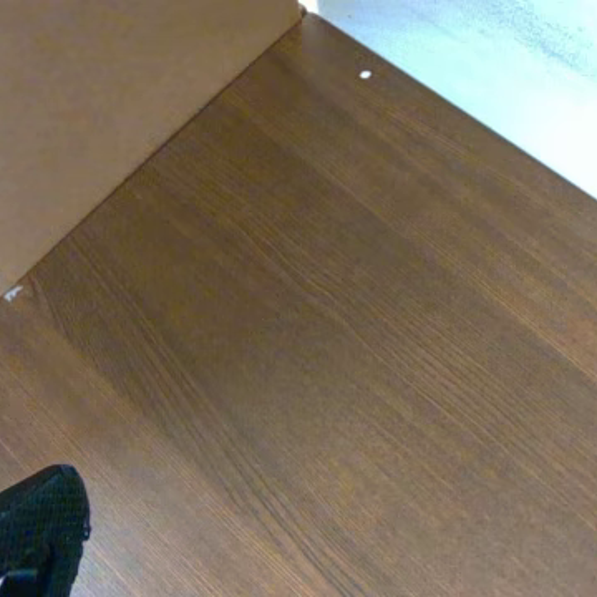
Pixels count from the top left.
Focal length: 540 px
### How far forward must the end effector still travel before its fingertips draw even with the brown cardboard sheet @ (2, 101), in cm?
About 34.5 cm.

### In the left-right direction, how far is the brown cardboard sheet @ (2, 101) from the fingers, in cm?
Should be 26.1 cm to the left.

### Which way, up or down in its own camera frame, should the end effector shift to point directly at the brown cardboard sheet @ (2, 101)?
It has to go up to point at the brown cardboard sheet @ (2, 101).

